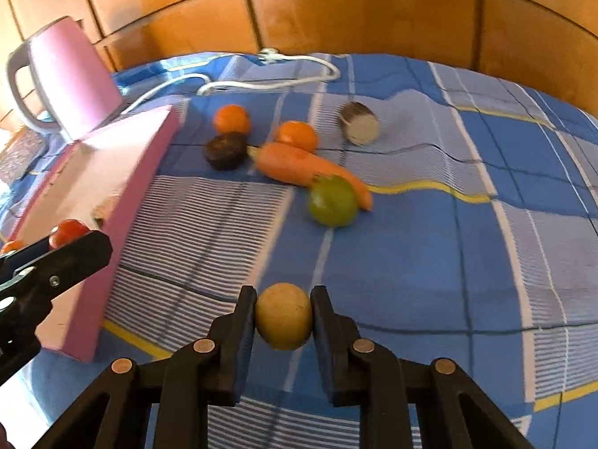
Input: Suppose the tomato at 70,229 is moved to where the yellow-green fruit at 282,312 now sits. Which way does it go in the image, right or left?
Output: right
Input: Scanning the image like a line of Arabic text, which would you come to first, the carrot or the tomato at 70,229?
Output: the carrot
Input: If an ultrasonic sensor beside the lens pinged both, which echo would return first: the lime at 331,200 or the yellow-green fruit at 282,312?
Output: the yellow-green fruit
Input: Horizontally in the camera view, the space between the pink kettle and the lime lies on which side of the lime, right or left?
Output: left
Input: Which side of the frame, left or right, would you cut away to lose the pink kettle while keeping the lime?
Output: left
